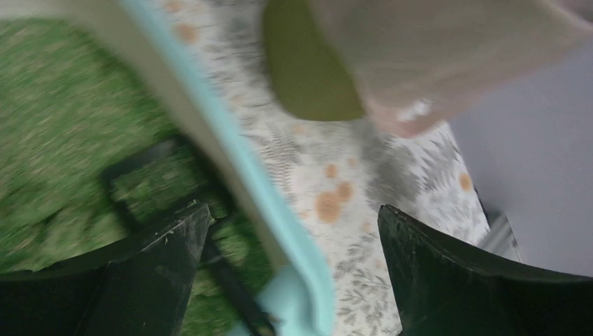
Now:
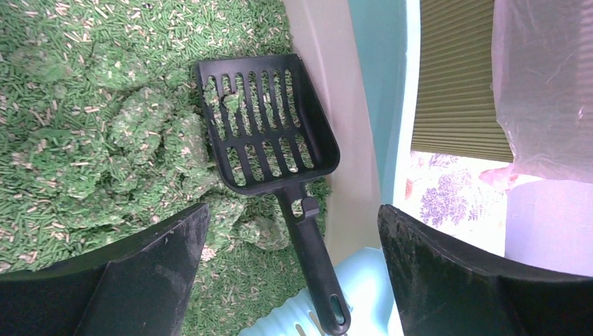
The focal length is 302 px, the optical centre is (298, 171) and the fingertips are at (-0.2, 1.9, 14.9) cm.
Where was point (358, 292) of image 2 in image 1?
[283, 308]
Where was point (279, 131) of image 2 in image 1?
[189, 196]
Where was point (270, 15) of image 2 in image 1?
[148, 112]
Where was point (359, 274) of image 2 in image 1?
[281, 294]
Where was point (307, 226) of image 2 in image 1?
[222, 269]
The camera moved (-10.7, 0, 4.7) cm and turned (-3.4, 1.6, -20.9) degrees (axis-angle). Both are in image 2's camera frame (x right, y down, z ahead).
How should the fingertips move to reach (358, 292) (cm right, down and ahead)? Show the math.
Match in image 1: (283, 308)
Lens distortion: small
Without the rotation = (283, 308) rotated by (3.4, -1.6, 20.9) degrees = (231, 272)
Disparity in x = 231 - 358 = -127 px
Pixels from centre = 231 - 298 = -67 px
Depth = (focal length * move right - pixels from centre * move ahead) / disparity = (302 * (-10.7) - (-67) * 4.7) / (-127) = (-3231.4 - (-314.9)) / (-127) = -2916.5 / (-127) = 23.0 cm
Right of the camera = (x - centre x) * depth / focal length = (358 - 298) * 23.0 / 302 = 4.6 cm
Down from the camera = (y - centre y) * depth / focal length = (292 - 171) * 23.0 / 302 = 9.2 cm
From the fingertips = (right, down, depth) - fingertips = (4.6, 9.2, 23.0) - (-0.2, 1.9, 14.9) = (4.8, 7.3, 8.1) cm
Between the fingers? no
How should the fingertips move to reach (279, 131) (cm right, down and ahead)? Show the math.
Match in image 1: (189, 196)
Lens distortion: small
Without the rotation = (189, 196) rotated by (3.4, -1.6, 20.9) degrees = (181, 136)
Disparity in x = 181 - 279 = -98 px
Pixels from centre = 181 - 298 = -117 px
Depth = (focal length * move right - pixels from centre * move ahead) / disparity = (302 * (-10.7) - (-117) * 4.7) / (-98) = (-3231.4 - (-549.9)) / (-98) = -2681.5 / (-98) = 27.4 cm
Right of the camera = (x - centre x) * depth / focal length = (279 - 298) * 27.4 / 302 = -1.7 cm
Down from the camera = (y - centre y) * depth / focal length = (131 - 171) * 27.4 / 302 = -3.6 cm
From the fingertips = (right, down, depth) - fingertips = (-1.7, -3.6, 27.4) - (-0.2, 1.9, 14.9) = (-1.5, -5.5, 12.5) cm
Between the fingers? no
